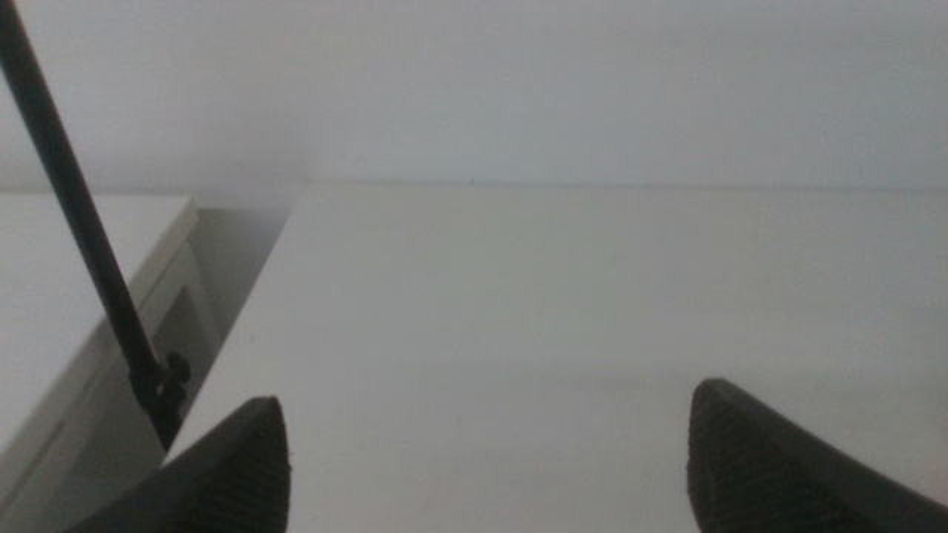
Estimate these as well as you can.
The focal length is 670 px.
Prompt: How big is the sideways gap from the hand to the dark thin rod at pixel (74, 222), and which way? Reply in plain English.
Response: Probably 266 millimeters left.

Prompt: For this image, determine the depth of the dark thin rod at pixel (74, 222). Reply in plain English.
Response: Roughly 443 millimeters.

